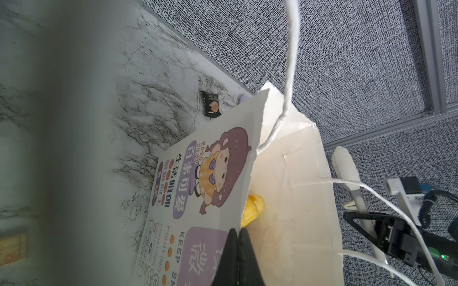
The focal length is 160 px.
> How far to the left or right of where the gripper is pointing is the small black packet?
59 mm to the left
> From the fingertips, how far forward (along the gripper axis) is the small black packet?
394 mm
> Question for the scene: gripper goes 73 mm ahead in its facing direction — is the cartoon girl located at <218, 173> still beyond it?
no
> how do i move the hand so it points straight at the cartoon girl located at <218, 173>, left/right and up/down
11 mm to the left, 13 mm up
